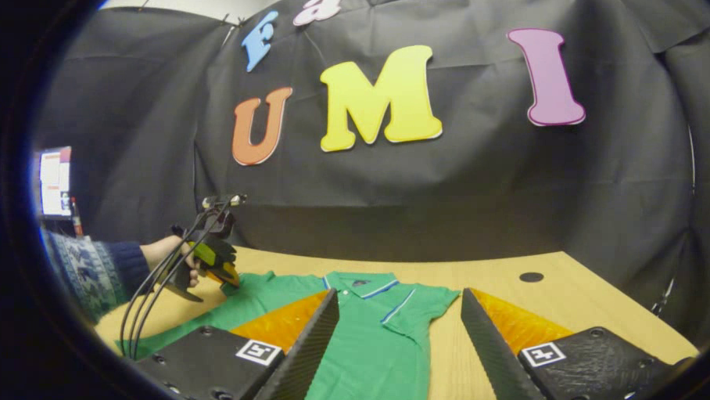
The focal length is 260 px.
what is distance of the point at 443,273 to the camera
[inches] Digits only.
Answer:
21.0
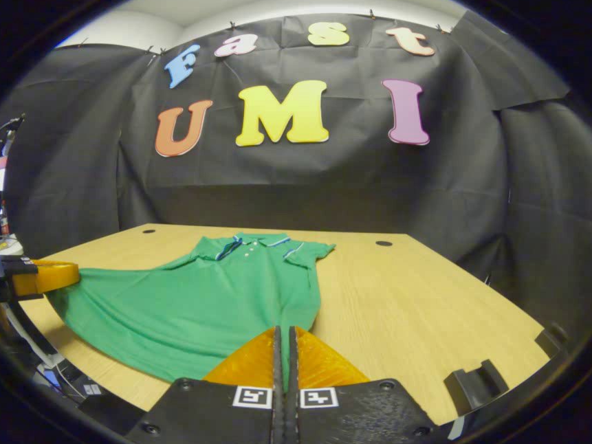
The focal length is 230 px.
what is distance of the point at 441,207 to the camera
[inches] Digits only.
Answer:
26.4
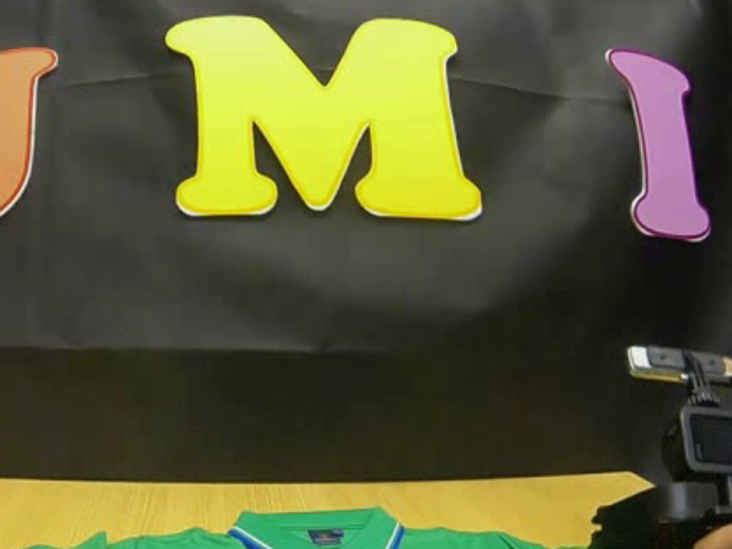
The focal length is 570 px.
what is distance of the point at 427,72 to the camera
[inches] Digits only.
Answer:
26.5
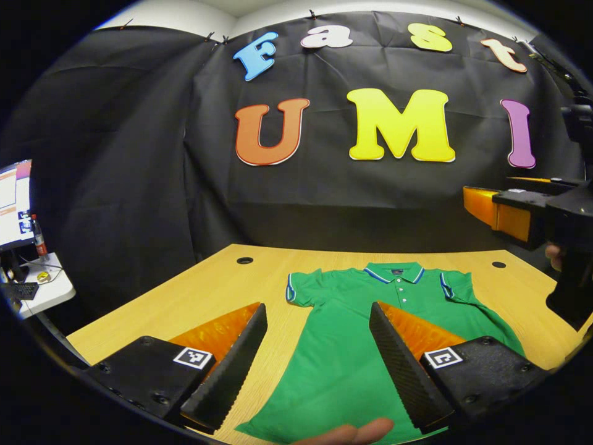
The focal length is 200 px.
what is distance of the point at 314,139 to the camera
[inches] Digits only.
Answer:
23.6
